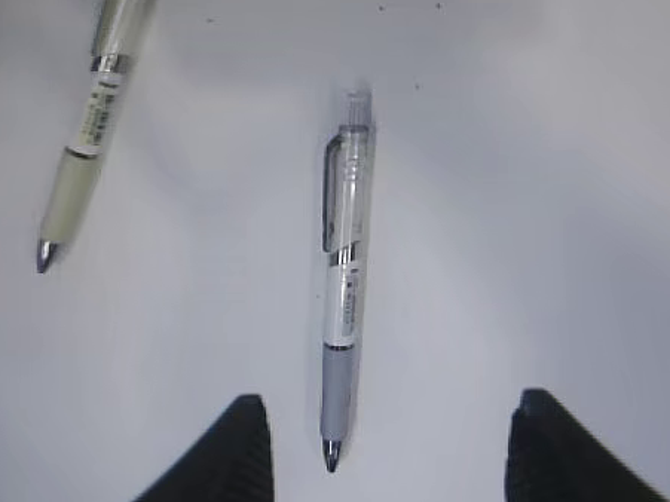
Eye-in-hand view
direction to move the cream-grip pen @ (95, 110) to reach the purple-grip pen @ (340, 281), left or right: right
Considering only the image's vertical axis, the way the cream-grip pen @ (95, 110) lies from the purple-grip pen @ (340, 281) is up.
